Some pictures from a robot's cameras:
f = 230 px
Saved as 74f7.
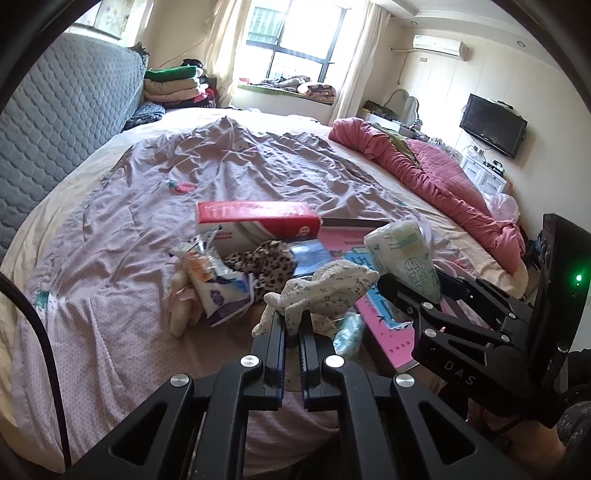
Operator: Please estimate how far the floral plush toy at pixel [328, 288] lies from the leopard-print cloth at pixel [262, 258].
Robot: It comes to 166 millimeters.
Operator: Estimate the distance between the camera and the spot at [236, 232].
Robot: Its depth is about 286 millimeters.
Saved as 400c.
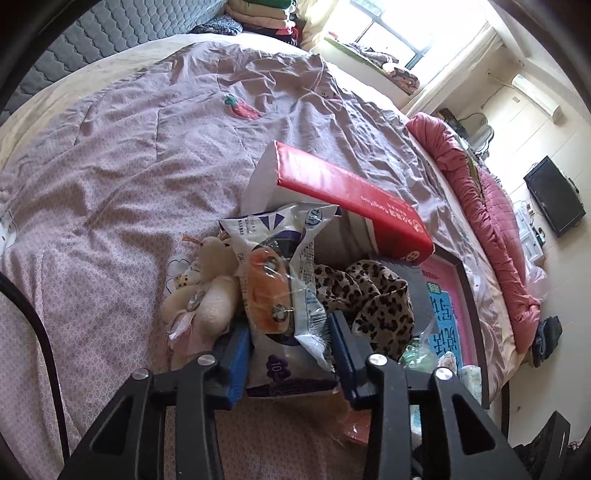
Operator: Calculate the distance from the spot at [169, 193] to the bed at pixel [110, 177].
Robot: roughly 65 millimeters
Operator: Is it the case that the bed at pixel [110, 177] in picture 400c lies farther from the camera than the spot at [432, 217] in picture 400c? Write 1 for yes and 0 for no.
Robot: 0
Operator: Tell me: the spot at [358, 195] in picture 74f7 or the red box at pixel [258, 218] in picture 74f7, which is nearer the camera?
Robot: The red box at pixel [258, 218] in picture 74f7 is nearer.
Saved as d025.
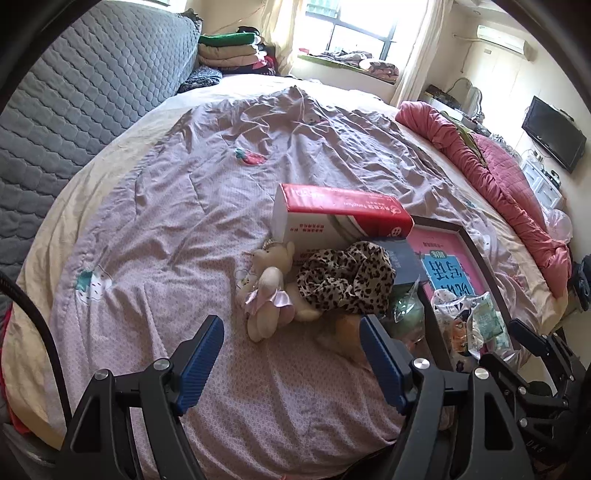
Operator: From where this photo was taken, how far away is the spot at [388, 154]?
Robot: Estimated at 608 millimeters.
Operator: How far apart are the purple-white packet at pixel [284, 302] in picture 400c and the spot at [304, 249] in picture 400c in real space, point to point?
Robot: Close to 29 millimeters.
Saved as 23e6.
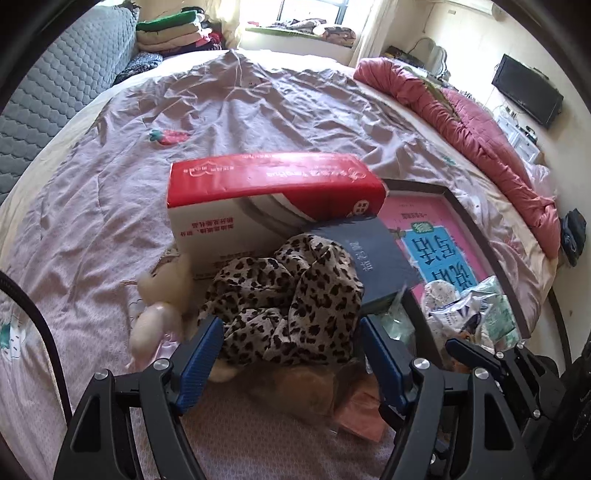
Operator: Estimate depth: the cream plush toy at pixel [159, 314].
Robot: About 114 millimeters from the camera.
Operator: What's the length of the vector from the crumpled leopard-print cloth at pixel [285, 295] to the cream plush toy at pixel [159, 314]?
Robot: Approximately 78 millimeters.
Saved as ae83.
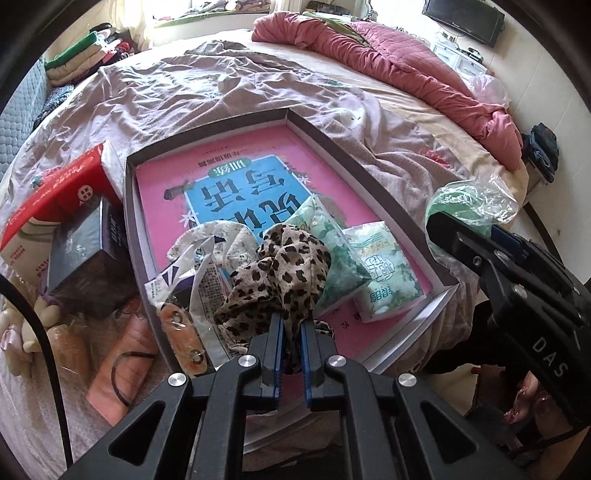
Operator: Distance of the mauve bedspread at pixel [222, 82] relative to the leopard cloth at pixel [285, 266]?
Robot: My estimate is 478 millimeters.
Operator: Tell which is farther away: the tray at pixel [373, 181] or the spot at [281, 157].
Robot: The spot at [281, 157], by depth.
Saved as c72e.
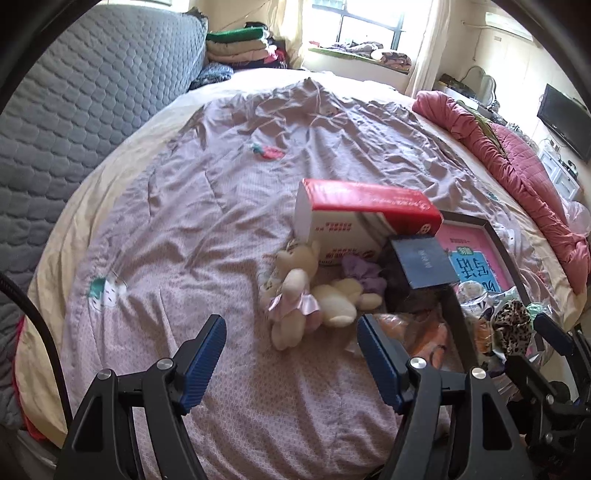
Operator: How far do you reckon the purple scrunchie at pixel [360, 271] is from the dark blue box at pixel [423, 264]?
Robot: I'd say 72 millimeters.
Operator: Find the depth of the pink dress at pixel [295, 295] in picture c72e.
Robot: Its depth is about 181 millimeters.
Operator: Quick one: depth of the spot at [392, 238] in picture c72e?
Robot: It's about 241 millimeters away.
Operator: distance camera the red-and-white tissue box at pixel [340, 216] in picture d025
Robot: I'd estimate 250 millimeters.
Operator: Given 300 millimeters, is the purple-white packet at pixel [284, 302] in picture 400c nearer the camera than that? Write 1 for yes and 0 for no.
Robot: 1
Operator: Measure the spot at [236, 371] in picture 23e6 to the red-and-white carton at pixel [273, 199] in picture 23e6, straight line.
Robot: It's about 114 millimeters.
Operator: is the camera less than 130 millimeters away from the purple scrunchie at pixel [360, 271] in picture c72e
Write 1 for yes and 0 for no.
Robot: 0
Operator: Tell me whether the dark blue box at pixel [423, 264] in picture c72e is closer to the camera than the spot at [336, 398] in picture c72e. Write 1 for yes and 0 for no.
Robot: 0
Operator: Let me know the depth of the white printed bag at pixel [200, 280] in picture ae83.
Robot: Close to 117 millimeters.
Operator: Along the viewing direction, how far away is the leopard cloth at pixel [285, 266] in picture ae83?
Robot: The camera is 112 millimeters from the leopard cloth at pixel [285, 266] in picture ae83.
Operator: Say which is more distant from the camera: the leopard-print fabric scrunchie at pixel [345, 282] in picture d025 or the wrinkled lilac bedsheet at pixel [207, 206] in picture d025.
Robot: The wrinkled lilac bedsheet, I'd say.
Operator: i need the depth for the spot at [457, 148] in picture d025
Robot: Approximately 785 millimeters.
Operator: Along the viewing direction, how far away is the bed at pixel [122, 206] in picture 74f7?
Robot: Close to 354 millimeters.
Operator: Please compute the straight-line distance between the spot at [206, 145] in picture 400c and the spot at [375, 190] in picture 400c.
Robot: Looks like 190 millimeters.
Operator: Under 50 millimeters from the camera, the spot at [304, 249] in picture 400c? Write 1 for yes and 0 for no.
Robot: 0
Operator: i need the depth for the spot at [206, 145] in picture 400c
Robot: It's roughly 224 millimeters from the lens.
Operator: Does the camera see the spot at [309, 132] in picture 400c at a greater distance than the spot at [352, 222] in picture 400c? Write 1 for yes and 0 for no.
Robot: 1
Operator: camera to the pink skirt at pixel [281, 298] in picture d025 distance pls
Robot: About 202 millimeters.
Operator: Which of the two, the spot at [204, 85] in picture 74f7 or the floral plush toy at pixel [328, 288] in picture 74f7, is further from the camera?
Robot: I think the spot at [204, 85] in picture 74f7.
